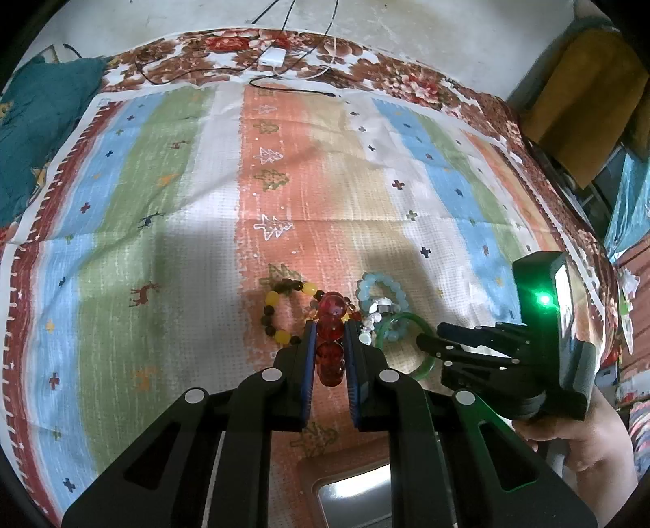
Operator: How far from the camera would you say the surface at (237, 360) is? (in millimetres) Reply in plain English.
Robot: Roughly 193mm from the viewpoint.
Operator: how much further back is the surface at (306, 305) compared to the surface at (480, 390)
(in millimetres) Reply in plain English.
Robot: Something like 106mm.
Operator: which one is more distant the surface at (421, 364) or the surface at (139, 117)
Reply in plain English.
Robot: The surface at (139, 117), I'd say.
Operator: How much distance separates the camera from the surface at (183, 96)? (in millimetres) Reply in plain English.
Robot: Estimated at 352mm.
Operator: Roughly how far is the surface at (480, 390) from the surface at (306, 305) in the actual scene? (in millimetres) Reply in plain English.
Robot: ~168mm
